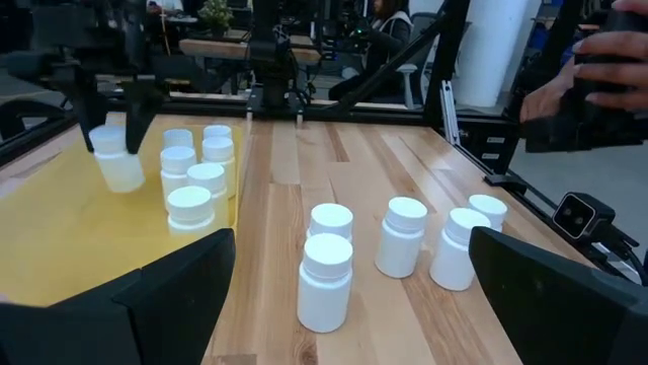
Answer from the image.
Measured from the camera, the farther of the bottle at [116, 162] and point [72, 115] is point [72, 115].
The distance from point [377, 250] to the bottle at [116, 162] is 295 mm.
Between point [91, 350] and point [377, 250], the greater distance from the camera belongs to point [377, 250].
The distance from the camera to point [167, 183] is 350 mm.
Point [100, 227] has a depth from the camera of 340 mm.
